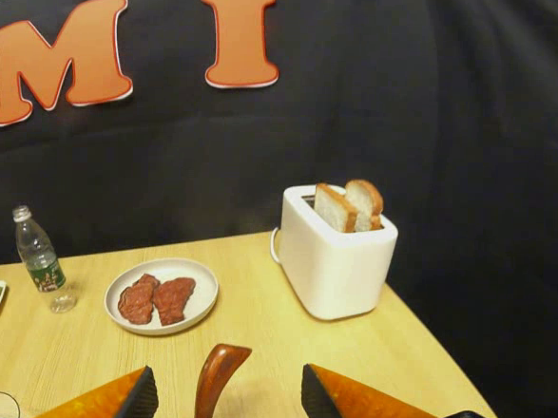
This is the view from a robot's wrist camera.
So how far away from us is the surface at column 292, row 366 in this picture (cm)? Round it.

The camera is 37 cm from the surface at column 292, row 366.

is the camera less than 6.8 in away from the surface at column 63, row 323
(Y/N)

N

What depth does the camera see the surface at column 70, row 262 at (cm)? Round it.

Approximately 61 cm.

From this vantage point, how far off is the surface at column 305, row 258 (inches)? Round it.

18 in, roughly.

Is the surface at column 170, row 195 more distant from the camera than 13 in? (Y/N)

Y

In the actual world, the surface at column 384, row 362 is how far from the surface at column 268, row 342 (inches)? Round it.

7 in or so.

